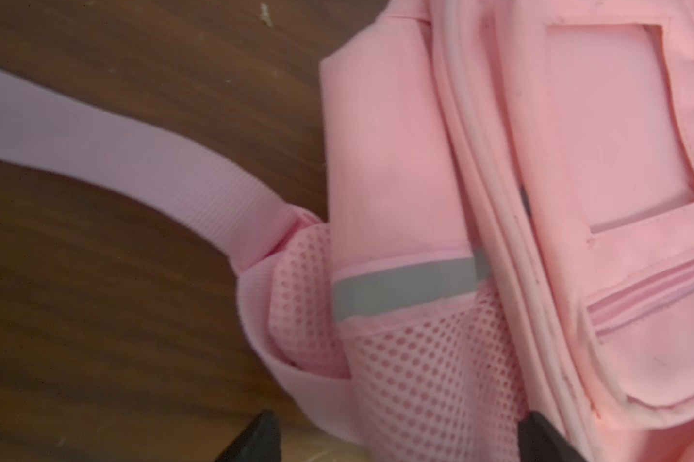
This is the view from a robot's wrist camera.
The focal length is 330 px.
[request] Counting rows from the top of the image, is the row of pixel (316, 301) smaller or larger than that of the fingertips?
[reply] The row number is smaller for pixel (316, 301).
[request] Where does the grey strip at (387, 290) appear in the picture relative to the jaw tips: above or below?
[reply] In the picture, the grey strip at (387, 290) is above the jaw tips.
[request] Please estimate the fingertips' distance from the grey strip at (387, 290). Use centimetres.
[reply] It measures 3.0 centimetres.
